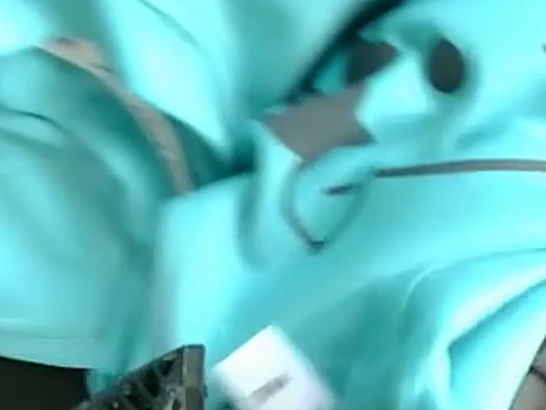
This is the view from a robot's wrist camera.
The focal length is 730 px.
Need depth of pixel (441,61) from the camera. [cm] Approx. 14.0 centimeters
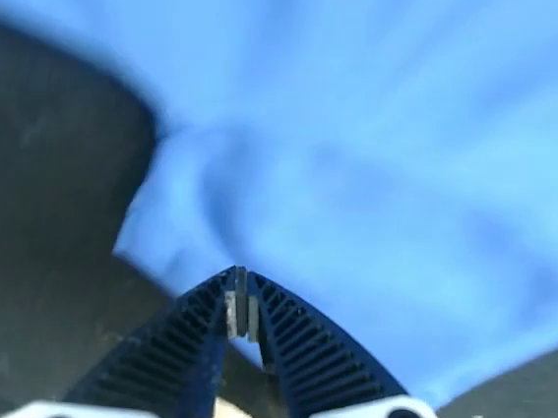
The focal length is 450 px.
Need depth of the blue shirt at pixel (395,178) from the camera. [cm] Approx. 13.2 centimeters
